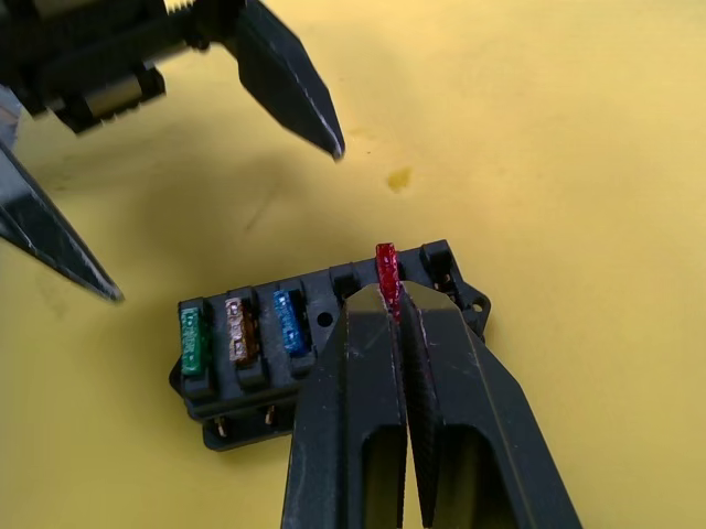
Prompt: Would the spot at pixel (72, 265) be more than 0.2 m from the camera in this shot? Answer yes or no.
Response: No

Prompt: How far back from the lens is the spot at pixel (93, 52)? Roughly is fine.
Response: Its depth is about 13 cm.

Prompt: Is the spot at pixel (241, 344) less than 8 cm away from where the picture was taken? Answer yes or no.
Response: No

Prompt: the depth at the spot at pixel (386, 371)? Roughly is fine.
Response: 6 cm from the camera.

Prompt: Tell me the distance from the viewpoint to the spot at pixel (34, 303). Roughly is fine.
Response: The camera is 17 cm from the spot at pixel (34, 303).

